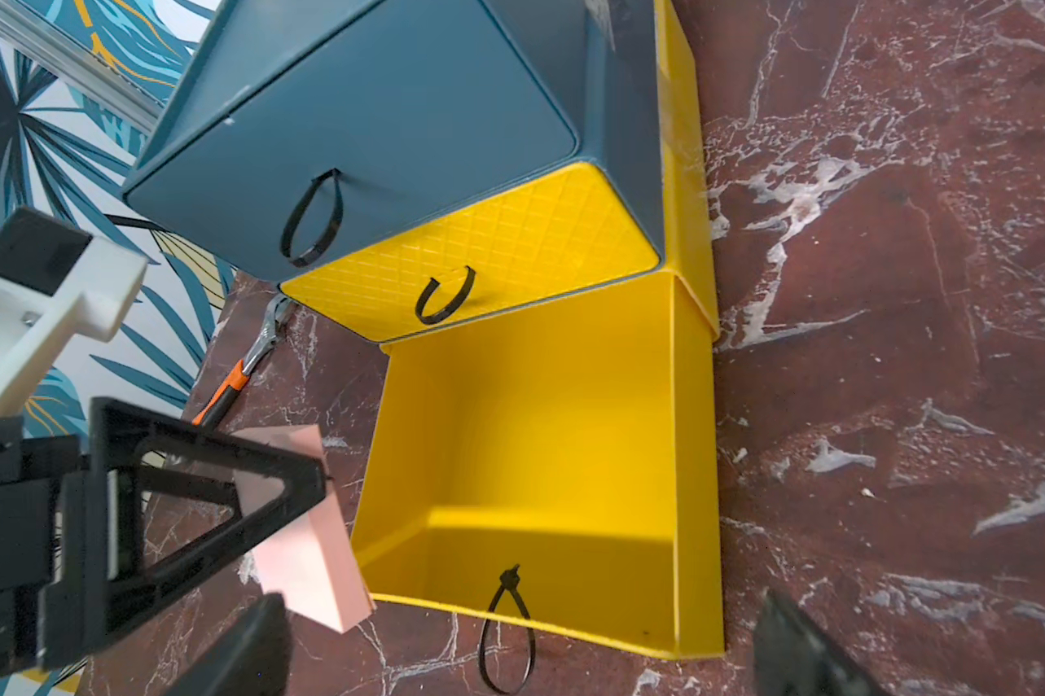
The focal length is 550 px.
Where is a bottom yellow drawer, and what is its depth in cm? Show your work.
Position in the image: (544, 438)
Edges: (366, 475), (715, 462)
Size in pixels = sqrt((715 - 366)^2 + (475 - 462)^2) = 349 px
True size: about 18.8 cm
Distance from the camera = focal length * true size / size in pixels = 550 * 18.8 / 349 = 29.6 cm
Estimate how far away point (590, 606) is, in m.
0.270
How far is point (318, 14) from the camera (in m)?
0.172
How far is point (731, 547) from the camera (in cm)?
24.8
